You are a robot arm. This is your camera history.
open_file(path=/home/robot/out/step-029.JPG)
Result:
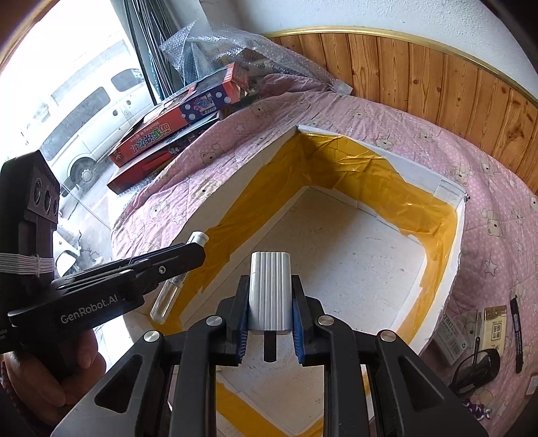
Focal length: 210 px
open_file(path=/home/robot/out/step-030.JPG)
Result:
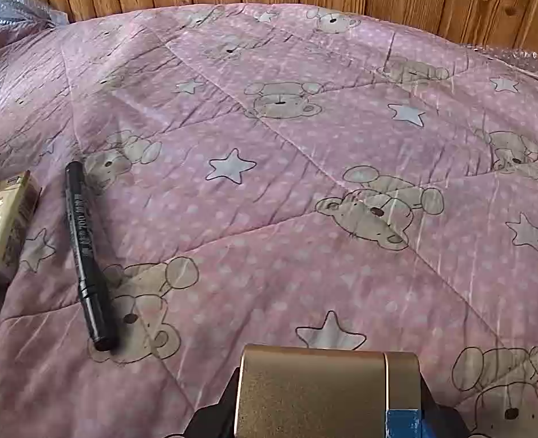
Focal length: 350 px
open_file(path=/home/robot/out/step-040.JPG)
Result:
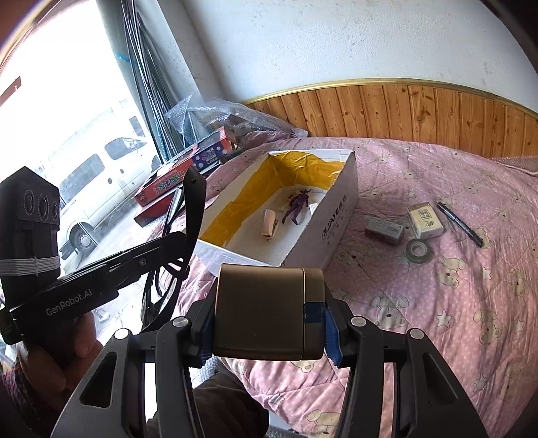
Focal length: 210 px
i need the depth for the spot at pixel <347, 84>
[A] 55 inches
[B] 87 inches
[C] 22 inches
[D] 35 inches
[C] 22 inches
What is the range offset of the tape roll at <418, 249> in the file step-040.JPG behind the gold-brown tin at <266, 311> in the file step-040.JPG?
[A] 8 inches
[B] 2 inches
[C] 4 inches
[A] 8 inches
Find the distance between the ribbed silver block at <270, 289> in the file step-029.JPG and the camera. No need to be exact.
4 inches
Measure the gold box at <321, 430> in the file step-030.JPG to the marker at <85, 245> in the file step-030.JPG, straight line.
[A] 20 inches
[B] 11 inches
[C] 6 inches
[C] 6 inches
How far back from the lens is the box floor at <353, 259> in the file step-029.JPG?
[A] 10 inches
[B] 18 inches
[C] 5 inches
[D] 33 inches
[A] 10 inches
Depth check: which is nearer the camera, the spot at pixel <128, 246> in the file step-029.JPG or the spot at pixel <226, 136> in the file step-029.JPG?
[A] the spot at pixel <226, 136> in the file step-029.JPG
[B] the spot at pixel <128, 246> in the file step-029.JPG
[B] the spot at pixel <128, 246> in the file step-029.JPG
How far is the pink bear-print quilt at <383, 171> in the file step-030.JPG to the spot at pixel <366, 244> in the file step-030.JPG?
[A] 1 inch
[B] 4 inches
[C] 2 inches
[C] 2 inches
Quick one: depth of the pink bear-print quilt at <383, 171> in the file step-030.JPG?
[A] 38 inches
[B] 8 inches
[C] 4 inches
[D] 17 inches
[B] 8 inches
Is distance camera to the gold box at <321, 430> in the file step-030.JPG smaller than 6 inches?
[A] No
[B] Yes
[B] Yes
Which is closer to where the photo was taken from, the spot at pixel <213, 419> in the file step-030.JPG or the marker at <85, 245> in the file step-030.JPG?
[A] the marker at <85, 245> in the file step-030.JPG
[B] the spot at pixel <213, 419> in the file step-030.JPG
[B] the spot at pixel <213, 419> in the file step-030.JPG
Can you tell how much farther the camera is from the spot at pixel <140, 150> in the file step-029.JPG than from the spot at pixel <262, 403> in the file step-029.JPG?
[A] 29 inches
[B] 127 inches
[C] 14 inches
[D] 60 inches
[C] 14 inches
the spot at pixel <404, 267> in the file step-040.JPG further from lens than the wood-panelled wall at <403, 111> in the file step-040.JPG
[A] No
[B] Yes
[A] No
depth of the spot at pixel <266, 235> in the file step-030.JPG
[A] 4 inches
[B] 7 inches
[B] 7 inches
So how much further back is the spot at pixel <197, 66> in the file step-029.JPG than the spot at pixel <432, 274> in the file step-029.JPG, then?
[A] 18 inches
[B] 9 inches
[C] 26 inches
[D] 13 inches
[A] 18 inches
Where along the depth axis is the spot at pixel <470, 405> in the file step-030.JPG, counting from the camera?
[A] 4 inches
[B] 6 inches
[A] 4 inches
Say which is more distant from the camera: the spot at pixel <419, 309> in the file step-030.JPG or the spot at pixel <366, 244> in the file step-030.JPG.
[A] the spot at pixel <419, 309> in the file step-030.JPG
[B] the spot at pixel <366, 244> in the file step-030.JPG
[B] the spot at pixel <366, 244> in the file step-030.JPG
